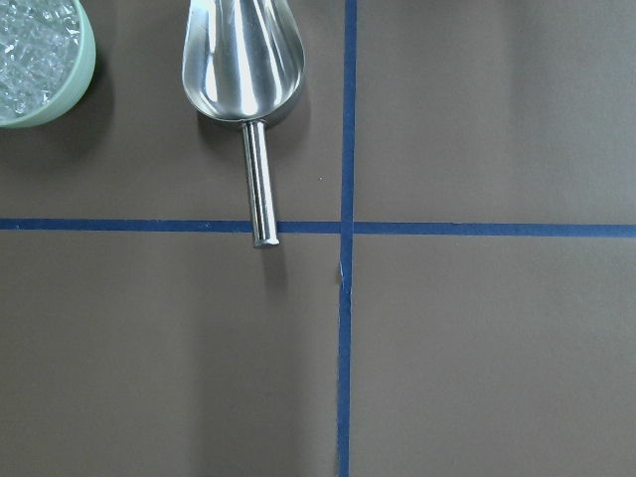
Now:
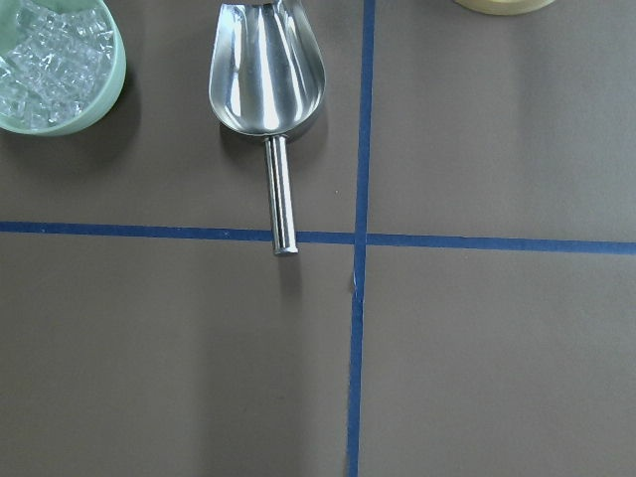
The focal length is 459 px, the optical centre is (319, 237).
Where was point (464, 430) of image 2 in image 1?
[458, 423]
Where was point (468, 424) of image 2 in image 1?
[462, 417]
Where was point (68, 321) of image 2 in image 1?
[46, 320]
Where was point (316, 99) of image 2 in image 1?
[295, 82]
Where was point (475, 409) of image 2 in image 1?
[469, 402]
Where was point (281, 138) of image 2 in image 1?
[259, 124]
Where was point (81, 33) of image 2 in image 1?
[47, 17]
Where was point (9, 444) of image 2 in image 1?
out of view
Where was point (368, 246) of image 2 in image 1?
[355, 235]
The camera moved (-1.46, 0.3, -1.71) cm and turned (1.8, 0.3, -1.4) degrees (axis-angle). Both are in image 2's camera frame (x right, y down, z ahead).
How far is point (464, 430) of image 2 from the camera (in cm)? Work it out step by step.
Match in image 1: (458, 423)
Lens distortion: small
Without the rotation = (458, 423) rotated by (-1.8, -0.3, 1.4) degrees = (452, 443)
Shift in y = 443 - 430 = 13 px
Pixels from centre = 443 - 237 = 206 px
Depth = (focal length * move down - pixels from centre * move ahead) / shift = (459 * 0.3 - 206 * (-1.71)) / 13 = (137.7 - (-352.26)) / 13 = 489.96 / 13 = 37.7 cm
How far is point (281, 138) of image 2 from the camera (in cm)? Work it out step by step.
Match in image 1: (259, 124)
Lens distortion: small
Without the rotation = (259, 124) rotated by (-1.8, -0.3, 1.4) degrees = (260, 138)
Shift in x = 260 - 281 = -21 px
Pixels from centre = 260 - 319 = -59 px
Depth = (focal length * move right - pixels from centre * move ahead) / shift = (459 * (-1.46) - (-59) * (-1.71)) / (-21) = (-670.14 - 100.89) / (-21) = -771.03 / (-21) = 36.7 cm
